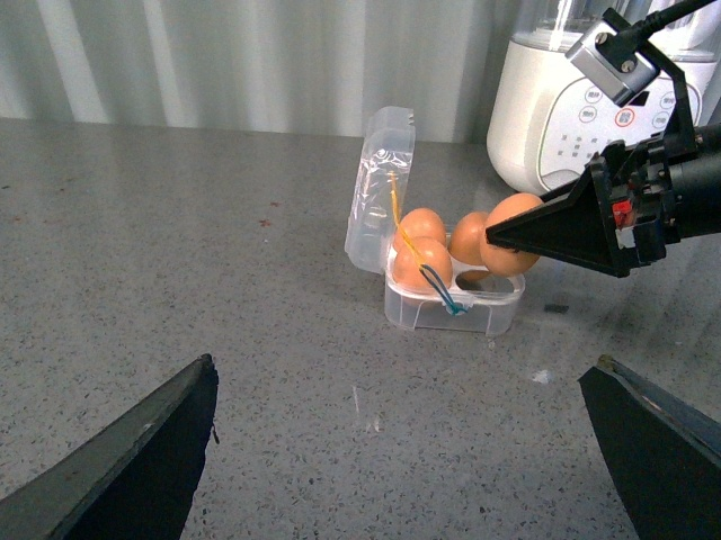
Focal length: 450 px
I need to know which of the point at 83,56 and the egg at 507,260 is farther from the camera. The point at 83,56
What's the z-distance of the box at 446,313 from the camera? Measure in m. Roughly 0.318 m
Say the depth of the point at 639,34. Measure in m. Roughly 0.220 m
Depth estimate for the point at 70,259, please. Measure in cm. Roughly 39.0 cm
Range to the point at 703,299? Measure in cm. Roughly 38.2 cm
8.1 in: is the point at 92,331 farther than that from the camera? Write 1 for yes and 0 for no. 1
